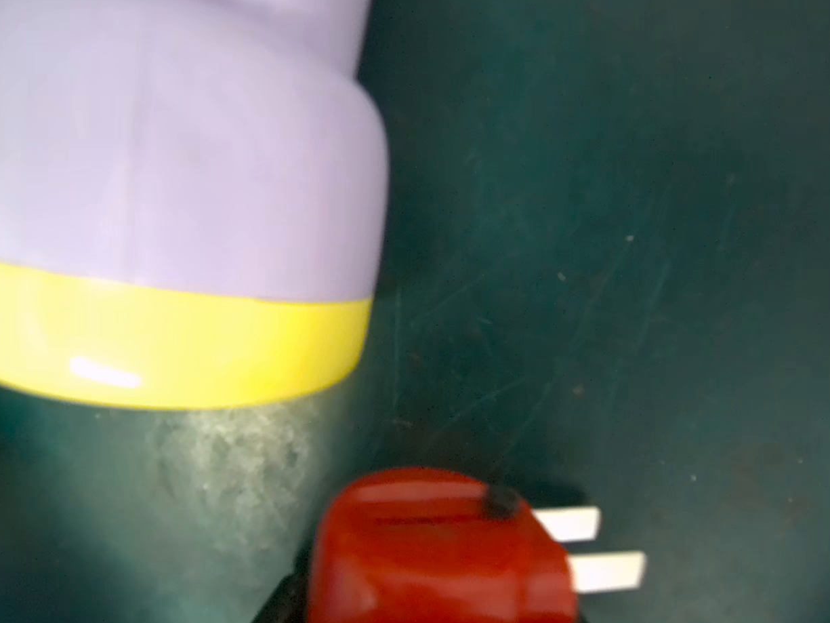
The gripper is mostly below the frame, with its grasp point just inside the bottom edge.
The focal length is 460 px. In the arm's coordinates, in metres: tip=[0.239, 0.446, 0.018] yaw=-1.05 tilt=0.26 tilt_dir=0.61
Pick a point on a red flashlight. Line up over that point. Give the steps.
Red flashlight: at (420, 613)
Where the gripper would land: (412, 601)
Offset right in the image ≈ 0.002 m
Offset up in the image ≈ 0.020 m (measured parallel to the ground, though from here the point appears below the landing spot)
Image right, in the arm's axes = (cos(yaw), sin(yaw)) = (cos(-1.05), sin(-1.05)) = (0.498, -0.867)
Image up, in the arm's axes = (-sin(yaw), cos(yaw)) = (0.867, 0.498)
Move = offset right × image right + offset up × image up = 0.002 × (0.498, -0.867) + 0.020 × (0.867, 0.498) = (0.018, 0.008) m
New position = tip + move = (0.239, 0.446) + (0.018, 0.008) = (0.257, 0.454) m
Length of the move = √(0.018² + 0.008²) = 0.01970 m
Lined up already (within 0.02 m)? 0.01970 < 0.02, so yes
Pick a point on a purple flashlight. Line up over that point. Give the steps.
Purple flashlight: at (152, 156)
Where the gripper would land: (412, 601)
Offset right in the image ≈ -0.023 m
Offset up in the image ≈ 0.076 m
Image right, in the arm's axes = (cos(yaw), sin(yaw)) = (cos(-1.05), sin(-1.05)) = (0.498, -0.867)
Image up, in the arm's axes = (-sin(yaw), cos(yaw)) = (0.867, 0.498)
Move = offset right × image right + offset up × image up = -0.023 × (0.498, -0.867) + 0.076 × (0.867, 0.498) = (0.054, 0.058) m
New position = tip + move = (0.239, 0.446) + (0.054, 0.058) = (0.293, 0.504) m
Length of the move = √(0.054² + 0.058²) = 0.079 m
Lined up already (within 0.02 m)? 0.079 ≥ 0.02, so no
